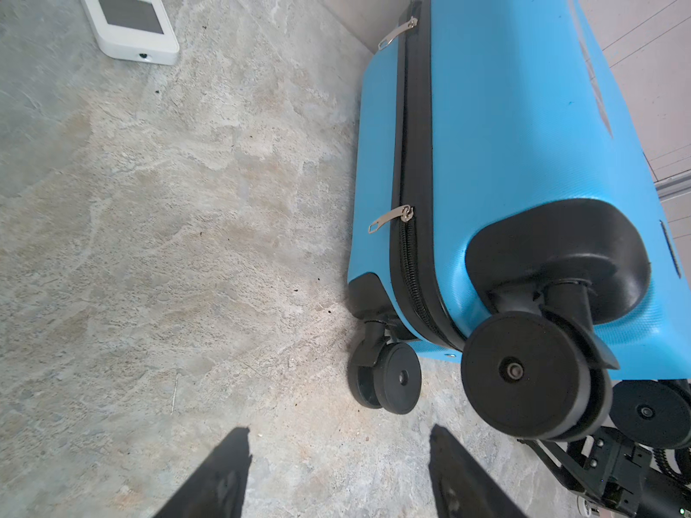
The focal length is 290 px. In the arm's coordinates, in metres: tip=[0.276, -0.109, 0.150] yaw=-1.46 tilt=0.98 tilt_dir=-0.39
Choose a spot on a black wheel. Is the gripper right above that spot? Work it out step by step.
Black wheel: at (397, 373)
Spot straight below the gripper: (217, 416)
Offset right in the image ≈ 0.138 m
Offset up in the image ≈ 0.027 m
Image right, in the arm's axes = (cos(yaw), sin(yaw)) = (cos(-1.46), sin(-1.46)) = (0.111, -0.994)
Image up, in the arm's axes = (-sin(yaw), cos(yaw)) = (0.994, 0.111)
Move = offset right · image right + offset up · image up = 0.138 · (0.111, -0.994) + 0.027 · (0.994, 0.111) = (0.042, -0.134) m
Target = tip + move = (0.276, -0.109) + (0.042, -0.134) = (0.318, -0.243) m
Length of the move = √(0.042² + (-0.134)²) = 0.140 m
Lined up (within 0.02 m)? 0.140 ≥ 0.02, so no
